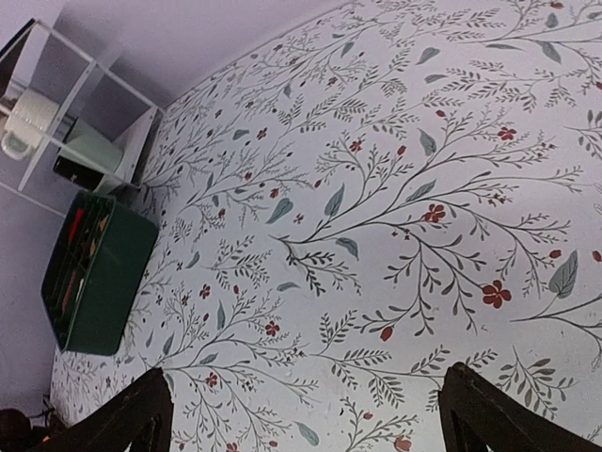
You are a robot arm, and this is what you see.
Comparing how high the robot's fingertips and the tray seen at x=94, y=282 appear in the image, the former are lower.
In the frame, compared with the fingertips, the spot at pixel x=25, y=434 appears lower.
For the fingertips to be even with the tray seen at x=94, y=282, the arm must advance 23.2 cm.
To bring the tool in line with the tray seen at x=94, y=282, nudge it left.
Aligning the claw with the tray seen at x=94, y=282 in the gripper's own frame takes 27.6 cm to the left and 13.7 cm down.
